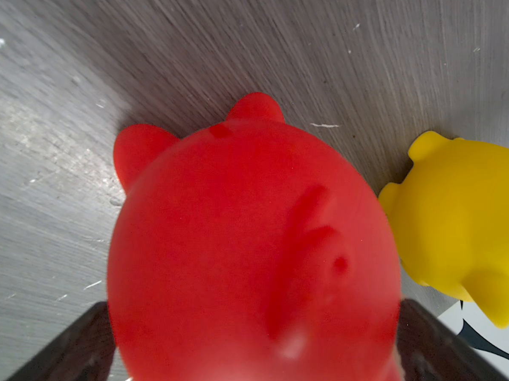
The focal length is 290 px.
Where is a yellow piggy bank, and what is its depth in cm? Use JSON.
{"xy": [478, 207], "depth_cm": 18.1}
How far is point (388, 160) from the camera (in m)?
0.228
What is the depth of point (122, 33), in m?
0.111
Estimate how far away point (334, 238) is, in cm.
7.3
